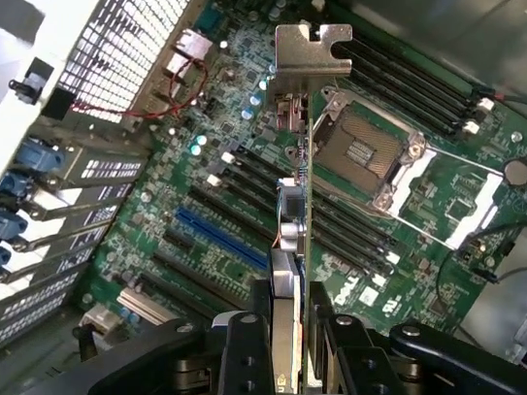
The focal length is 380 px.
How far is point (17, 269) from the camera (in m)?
0.214
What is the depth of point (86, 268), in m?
0.321
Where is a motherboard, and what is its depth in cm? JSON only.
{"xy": [188, 242], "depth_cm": 30.6}
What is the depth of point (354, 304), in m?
0.307
